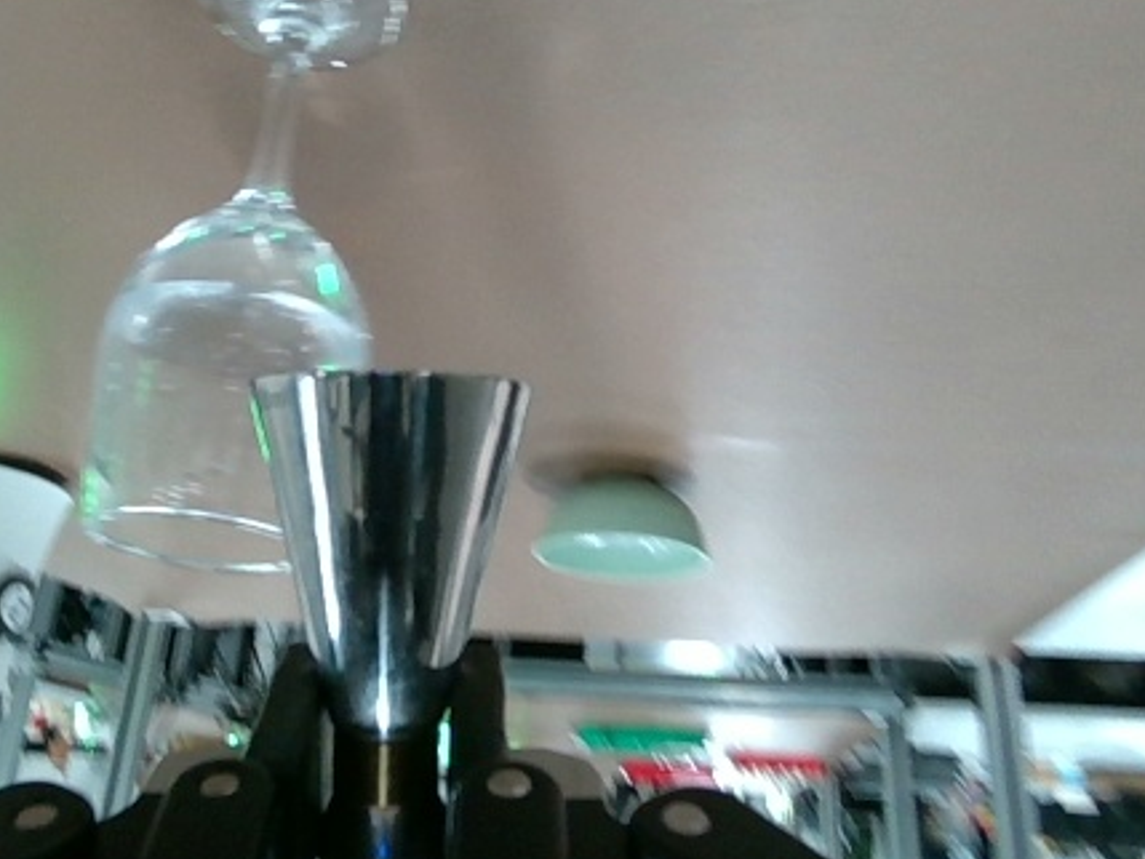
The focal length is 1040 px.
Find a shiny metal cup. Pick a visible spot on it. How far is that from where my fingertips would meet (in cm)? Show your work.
Where the fingertips would meet: pixel (389, 746), depth ≈ 16.4 cm
Shiny metal cup: pixel (388, 462), depth ≈ 13.5 cm
Forward = object depth - fingertip depth = 13.5 - 16.4 = -2.9 cm
Right of the fingertips ≈ 0.2 cm
Down from the fingertips ≈ -4.8 cm
Straight-line distance = √(forward² + right² + down²) = √((-2.9)² + 0.2² + (-4.8)²) = 5.6 cm
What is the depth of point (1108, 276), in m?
0.48
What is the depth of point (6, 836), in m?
0.11
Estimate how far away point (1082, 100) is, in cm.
37.4
